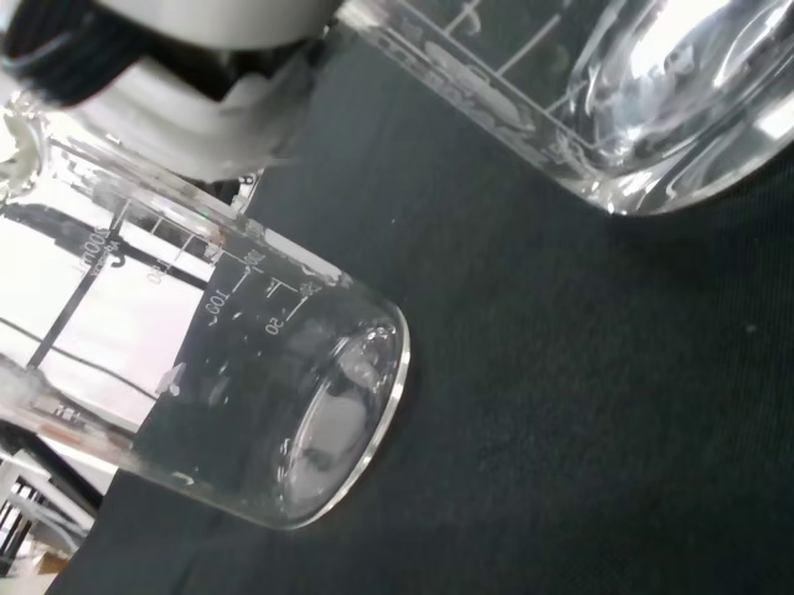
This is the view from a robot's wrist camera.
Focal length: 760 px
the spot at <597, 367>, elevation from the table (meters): 0.00
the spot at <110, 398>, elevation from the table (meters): 0.05
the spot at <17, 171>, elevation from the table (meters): 0.09
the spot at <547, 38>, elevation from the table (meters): 0.03
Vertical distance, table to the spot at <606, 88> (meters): 0.02
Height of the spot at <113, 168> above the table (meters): 0.08
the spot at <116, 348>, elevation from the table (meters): 0.06
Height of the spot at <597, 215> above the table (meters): 0.00
